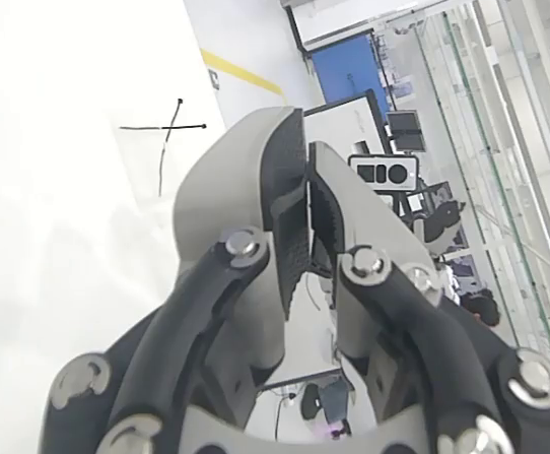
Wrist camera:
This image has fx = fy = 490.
Prompt: Report the depth difference of the spot at (x=547, y=102) with respect to the spot at (x=14, y=298). Reply in plain English.
Response: The front-to-back separation from the spot at (x=14, y=298) back to the spot at (x=547, y=102) is 161.9 inches.

Prompt: Which one's further back, the spot at (x=102, y=156) or the spot at (x=18, y=86)? Reply in plain English.
Response: Out of the spot at (x=102, y=156) and the spot at (x=18, y=86), the one further from the camera is the spot at (x=102, y=156).

Prompt: Is the spot at (x=163, y=1) at a shallower depth than the spot at (x=45, y=79)? (yes/no)
Response: No

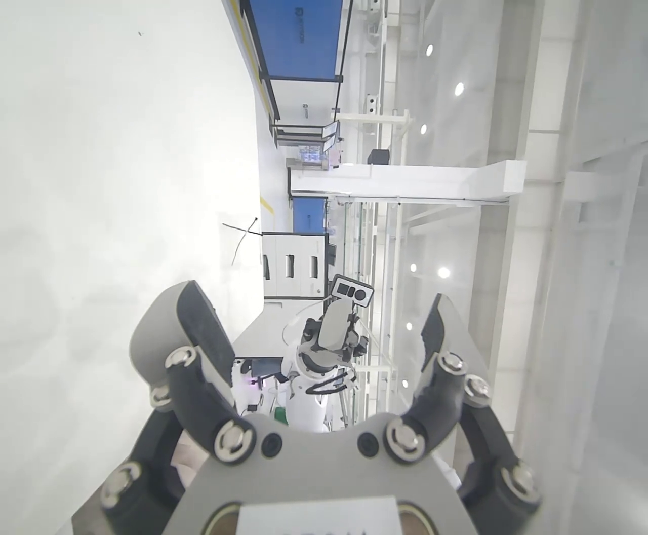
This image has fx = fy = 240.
Prompt: Report the depth difference of the spot at (x=516, y=291) with respect to the spot at (x=146, y=226). Reply in plain English.
Response: The front-to-back separation from the spot at (x=146, y=226) back to the spot at (x=516, y=291) is 106.5 inches.

Prompt: Which one's further back, the spot at (x=389, y=348) or the spot at (x=569, y=192)? Reply in plain English.
Response: Out of the spot at (x=389, y=348) and the spot at (x=569, y=192), the one further from the camera is the spot at (x=389, y=348).

Prompt: Is the spot at (x=388, y=38) at a shallower depth than the spot at (x=487, y=129)? (yes/no)
Response: No

